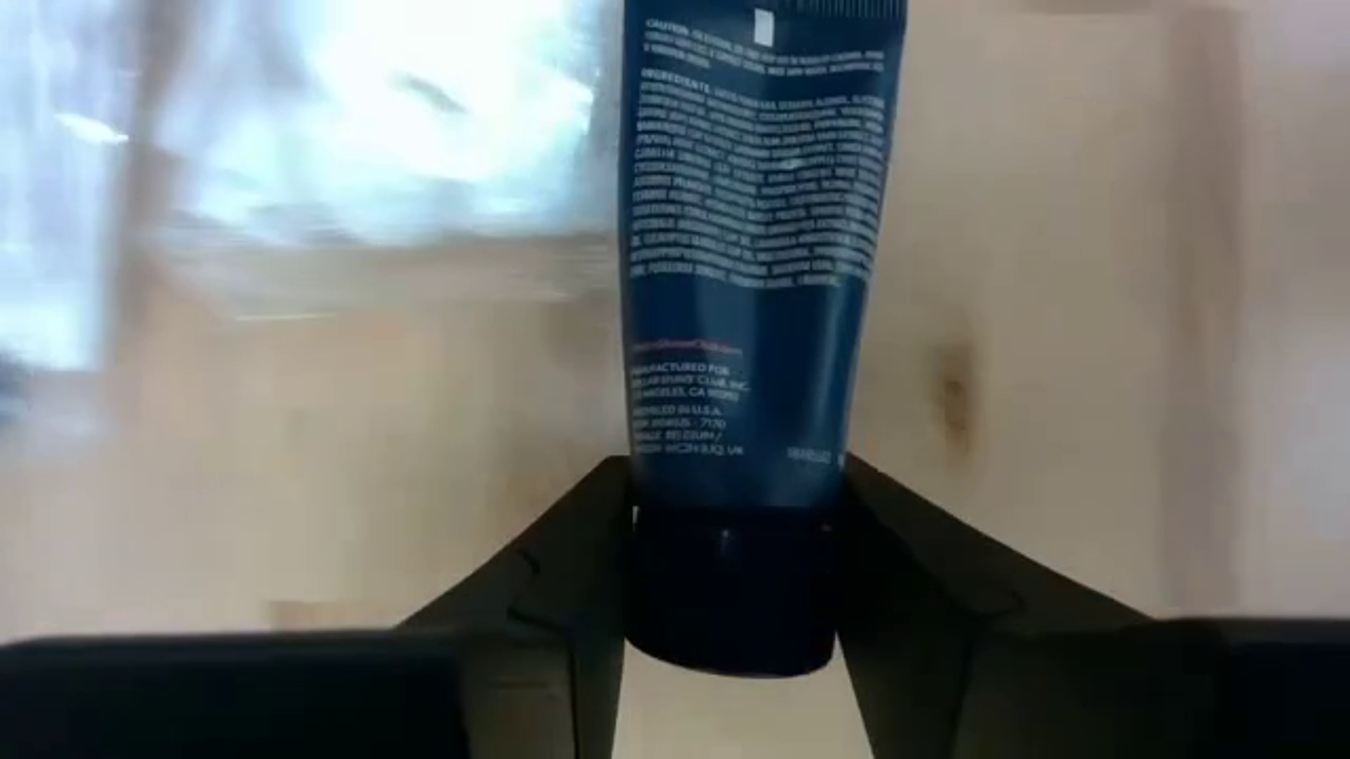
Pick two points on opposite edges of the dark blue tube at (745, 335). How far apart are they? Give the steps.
Physical span ≈ 3.0 cm
Endpoints: (623, 331), (857, 340)
Apparent span = √((857 - 623)² + (340 - 331)²) = 234 px
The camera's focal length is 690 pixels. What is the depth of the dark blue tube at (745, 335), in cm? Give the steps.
Depth = focal length × physical span / apparent span = 690 × 3.0 / 234 = 8.8 cm
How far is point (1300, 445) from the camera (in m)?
0.117
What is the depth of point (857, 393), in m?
0.123
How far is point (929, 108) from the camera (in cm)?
12.3
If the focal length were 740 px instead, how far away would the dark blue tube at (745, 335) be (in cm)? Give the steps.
Depth = focal length × physical span / apparent span = 740 × 3.0 / 234 = 9.5 cm
